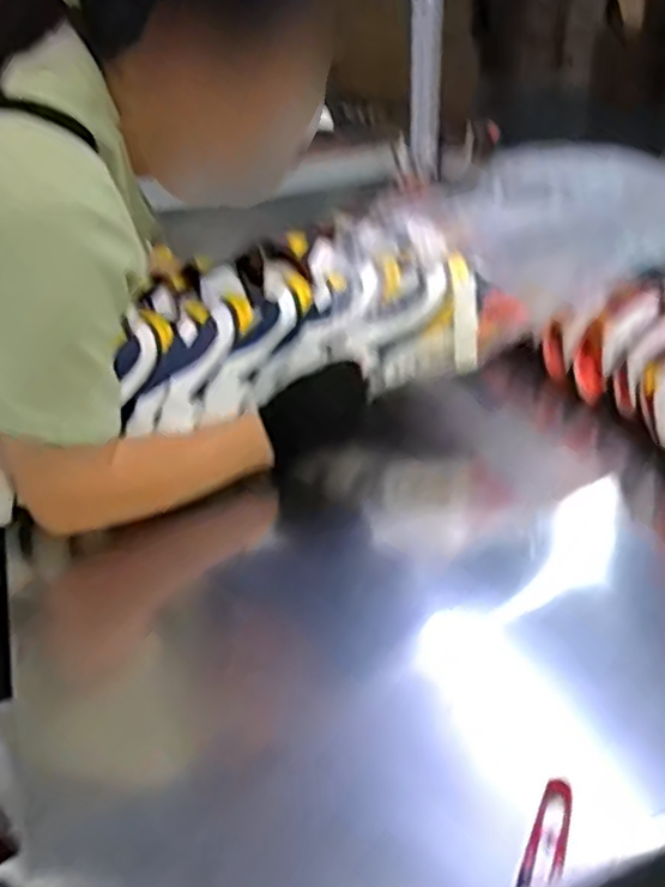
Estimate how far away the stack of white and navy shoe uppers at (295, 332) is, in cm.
89.3
